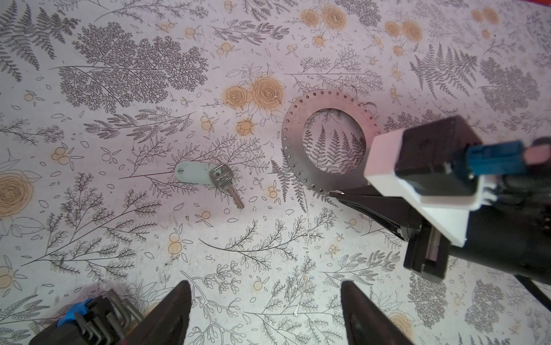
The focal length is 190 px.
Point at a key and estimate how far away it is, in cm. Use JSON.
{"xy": [221, 174], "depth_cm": 21.7}
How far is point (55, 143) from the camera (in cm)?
19.4
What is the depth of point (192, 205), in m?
0.208
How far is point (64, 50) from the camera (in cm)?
21.2
